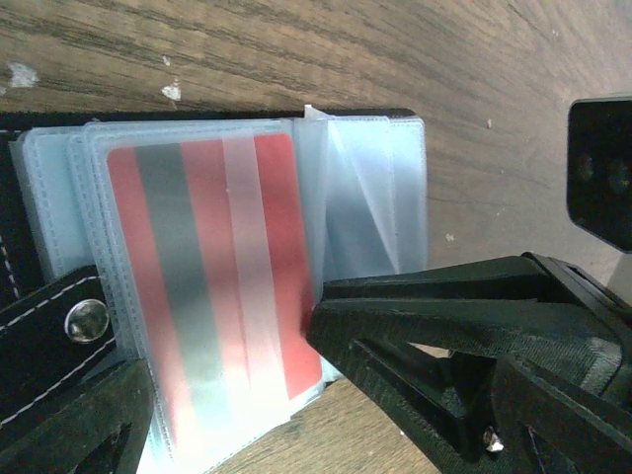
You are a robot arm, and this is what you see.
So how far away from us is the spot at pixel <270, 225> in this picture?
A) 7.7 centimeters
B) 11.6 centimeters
B) 11.6 centimeters
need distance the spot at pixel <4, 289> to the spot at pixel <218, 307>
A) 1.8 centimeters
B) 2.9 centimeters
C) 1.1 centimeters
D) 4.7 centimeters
D) 4.7 centimeters
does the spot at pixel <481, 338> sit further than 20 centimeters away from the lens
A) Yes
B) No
B) No
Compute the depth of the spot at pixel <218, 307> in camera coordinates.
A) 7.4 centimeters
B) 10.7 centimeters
B) 10.7 centimeters
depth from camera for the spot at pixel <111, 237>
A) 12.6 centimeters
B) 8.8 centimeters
B) 8.8 centimeters
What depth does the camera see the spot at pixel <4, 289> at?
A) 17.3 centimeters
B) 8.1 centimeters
B) 8.1 centimeters
